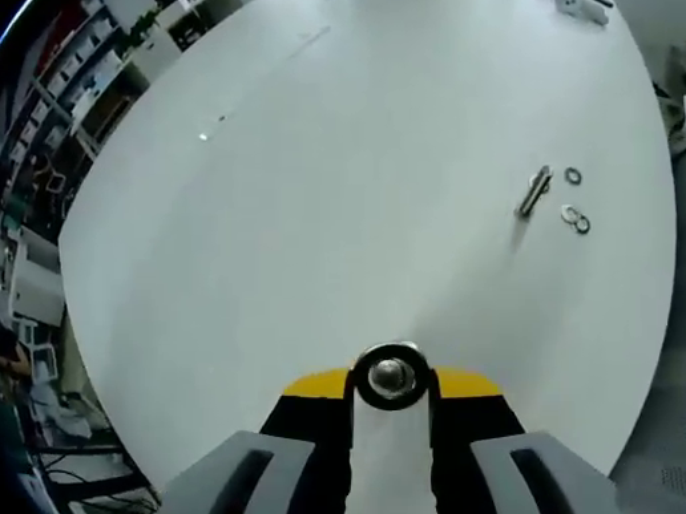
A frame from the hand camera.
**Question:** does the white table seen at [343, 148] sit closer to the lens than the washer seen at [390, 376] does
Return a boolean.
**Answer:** False

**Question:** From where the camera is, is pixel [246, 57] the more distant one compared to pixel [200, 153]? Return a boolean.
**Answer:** True

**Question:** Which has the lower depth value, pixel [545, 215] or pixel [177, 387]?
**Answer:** Pixel [545, 215]

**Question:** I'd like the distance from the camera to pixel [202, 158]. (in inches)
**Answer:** 13.3 inches

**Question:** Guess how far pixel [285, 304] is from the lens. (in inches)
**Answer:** 9.1 inches

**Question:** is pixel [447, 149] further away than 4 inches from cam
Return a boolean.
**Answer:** True

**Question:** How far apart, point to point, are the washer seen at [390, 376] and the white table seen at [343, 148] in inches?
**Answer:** 8.7 inches

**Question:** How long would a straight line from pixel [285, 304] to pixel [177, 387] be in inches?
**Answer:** 6.5 inches

